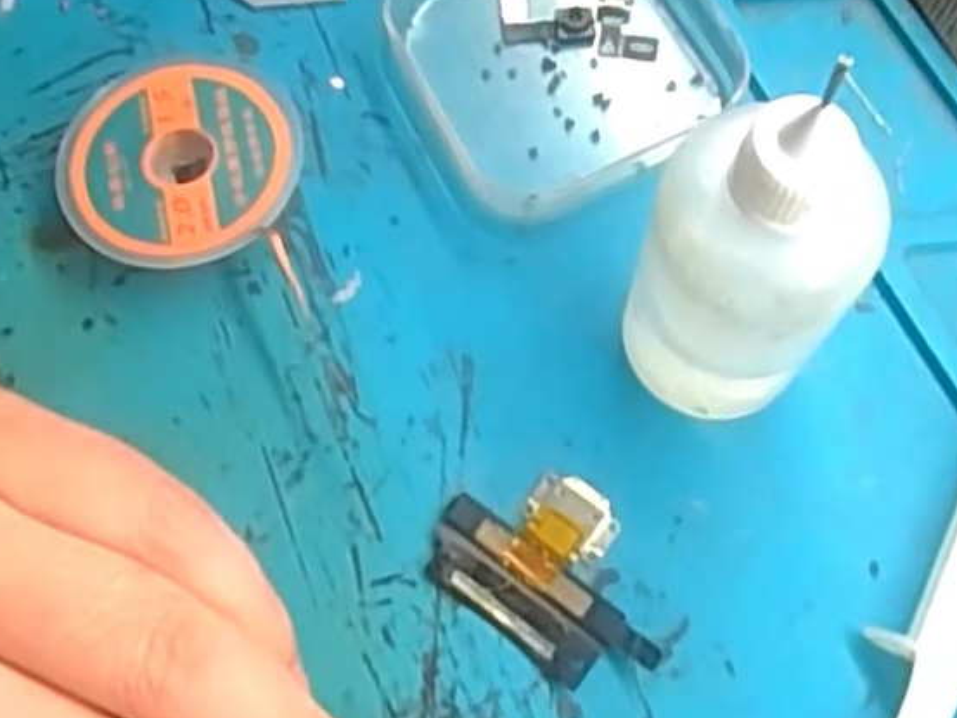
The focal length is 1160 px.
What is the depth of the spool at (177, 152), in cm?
22.8
